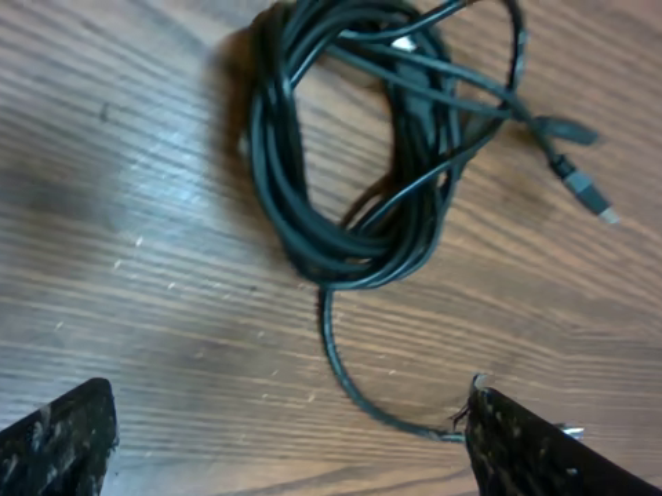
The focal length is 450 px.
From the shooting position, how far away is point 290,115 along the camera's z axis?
5.40 inches

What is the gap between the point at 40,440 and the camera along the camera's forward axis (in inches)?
2.59

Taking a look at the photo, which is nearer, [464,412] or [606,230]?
[464,412]

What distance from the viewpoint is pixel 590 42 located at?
25.9 cm

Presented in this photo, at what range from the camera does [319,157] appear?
18.5cm

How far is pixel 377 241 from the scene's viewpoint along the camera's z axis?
172mm

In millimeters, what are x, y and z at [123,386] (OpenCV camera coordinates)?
(-75, 50, 156)

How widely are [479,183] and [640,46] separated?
0.151 metres

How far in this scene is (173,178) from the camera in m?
0.158

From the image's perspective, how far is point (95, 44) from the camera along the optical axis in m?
0.142

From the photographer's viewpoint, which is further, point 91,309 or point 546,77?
point 546,77

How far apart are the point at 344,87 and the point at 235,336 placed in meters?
0.111

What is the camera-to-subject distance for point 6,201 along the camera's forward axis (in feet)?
0.438

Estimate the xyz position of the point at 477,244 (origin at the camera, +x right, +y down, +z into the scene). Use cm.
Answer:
(7.4, -0.2, 23.2)

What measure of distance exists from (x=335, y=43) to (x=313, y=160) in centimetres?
4.5

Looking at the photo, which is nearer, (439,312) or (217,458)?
(217,458)

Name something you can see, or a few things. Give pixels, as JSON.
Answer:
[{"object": "single loose strand", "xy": [335, 352]}]

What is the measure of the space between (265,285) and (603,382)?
0.243m
